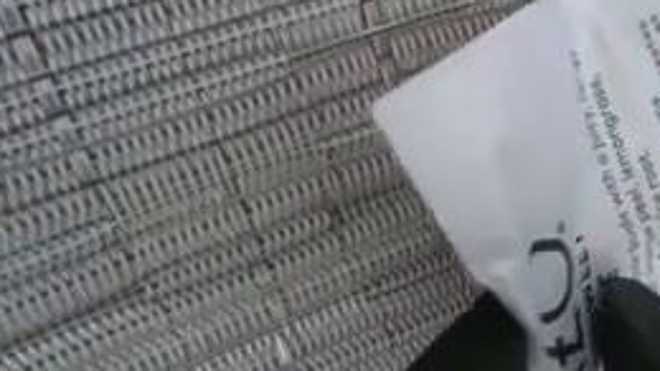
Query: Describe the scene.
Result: A white packet with dark printed text lies at the right, over a grey woven-looking surface with a ribbed texture. Dark shapes, likely the gripper's fingers, show at the bottom edge beside the packet.
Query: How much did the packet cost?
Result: I can't tell from the photo.
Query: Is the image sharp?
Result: No, the image is soft and somewhat blurry, so the small print is hard to read.
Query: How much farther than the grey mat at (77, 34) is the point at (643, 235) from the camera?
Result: roughly 23 mm
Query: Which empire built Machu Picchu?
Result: The Inca Empire built Machu Picchu in the 15th century.
